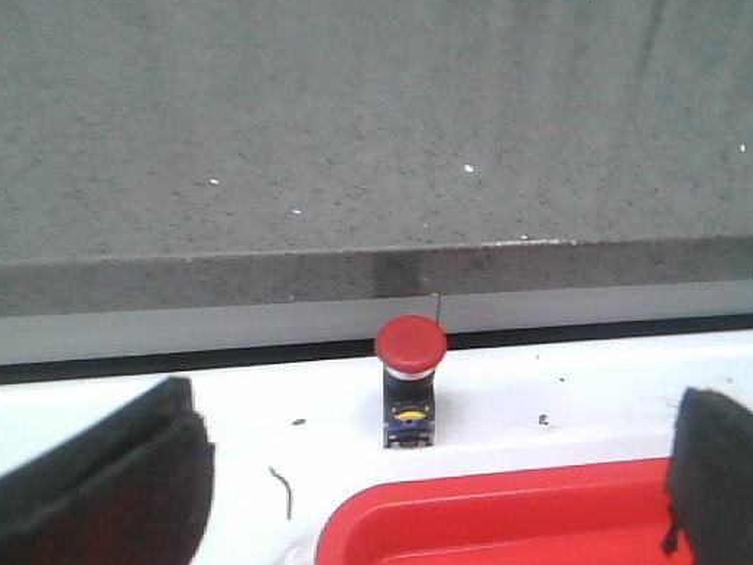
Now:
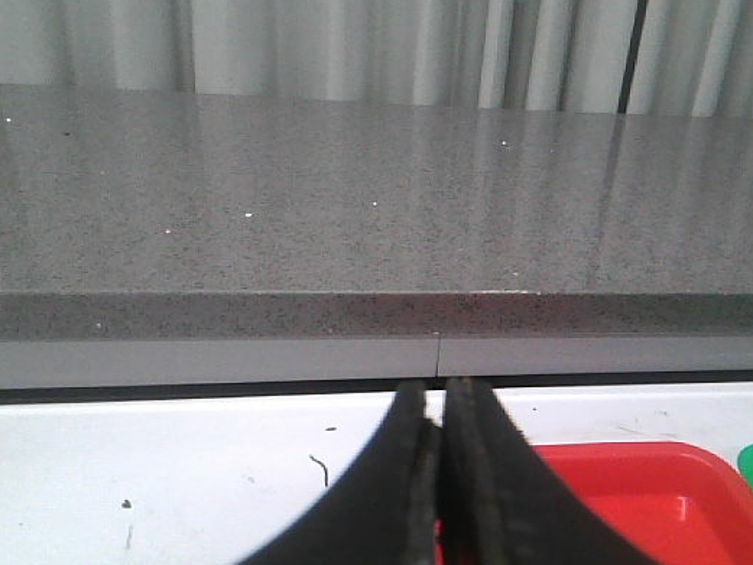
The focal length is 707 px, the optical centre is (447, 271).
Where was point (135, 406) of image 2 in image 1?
[53, 393]
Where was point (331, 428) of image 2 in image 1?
[300, 420]
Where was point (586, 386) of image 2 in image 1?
[628, 342]
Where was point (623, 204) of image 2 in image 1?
[685, 77]
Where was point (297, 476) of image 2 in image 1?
[256, 500]
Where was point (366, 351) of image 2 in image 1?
[346, 315]
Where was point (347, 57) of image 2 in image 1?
out of view
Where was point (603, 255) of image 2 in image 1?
[660, 169]
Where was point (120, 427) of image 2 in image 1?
[33, 427]
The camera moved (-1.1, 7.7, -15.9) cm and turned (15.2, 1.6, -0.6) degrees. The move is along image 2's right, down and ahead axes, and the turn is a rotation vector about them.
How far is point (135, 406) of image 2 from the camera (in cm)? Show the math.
In image 1: (53, 393)
Lens distortion: small
With the camera's turn undone = (53, 393) rotated by (-15.2, -1.6, 0.6) degrees = (-12, 600)
Parallax in y = 600 − 406 = 194 px
Pixels from centre = 600 − 271 = 329 px
Depth = (focal length × move down − pixels from centre × move ahead) ÷ parallax = (707 × 7.7 − 329 × (-15.9)) ÷ 194 = (5443.9 − (-5231.1)) ÷ 194 = 10675 ÷ 194 = 55.0 cm
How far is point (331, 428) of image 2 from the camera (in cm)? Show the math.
In image 1: (300, 420)
Lens distortion: small
With the camera's turn undone = (300, 420) rotated by (-15.2, -1.6, 0.6) degrees = (261, 633)
Parallax in y = 633 − 428 = 205 px
Pixels from centre = 633 − 271 = 362 px
Depth = (focal length × move down − pixels from centre × move ahead) ÷ parallax = (707 × 7.7 − 362 × (-15.9)) ÷ 205 = (5443.9 − (-5755.8)) ÷ 205 = 11199.7 ÷ 205 = 54.6 cm
